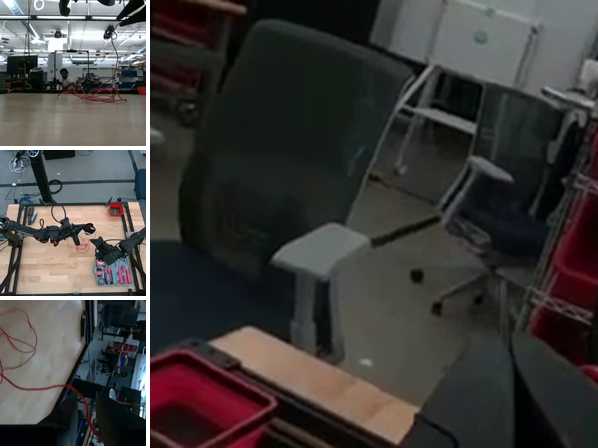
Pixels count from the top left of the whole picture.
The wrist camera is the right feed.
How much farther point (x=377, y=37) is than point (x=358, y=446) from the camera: 4.4 metres.
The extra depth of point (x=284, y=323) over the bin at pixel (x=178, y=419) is 0.8 metres.
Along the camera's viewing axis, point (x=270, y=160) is 1.6 metres out.
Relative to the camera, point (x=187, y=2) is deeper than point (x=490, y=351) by 3.6 metres.
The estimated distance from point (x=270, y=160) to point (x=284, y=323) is 0.4 metres.
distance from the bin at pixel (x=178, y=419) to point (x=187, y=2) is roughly 3.4 metres
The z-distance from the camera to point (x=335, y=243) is 1.2 metres.
